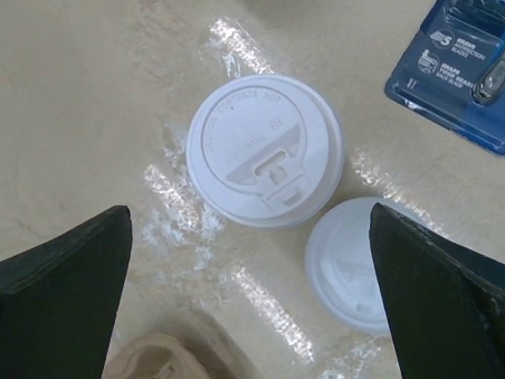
lateral delta fingertips to the white plastic lid at (265, 141)
Use millimeters. Leave out the unit. Count right as positive.
Answer:
+8
How far ahead, along the approach direction, is the white plastic lid at (265, 141) from the gripper fingers? Use millimeters. Leave out the unit.
Answer:
81
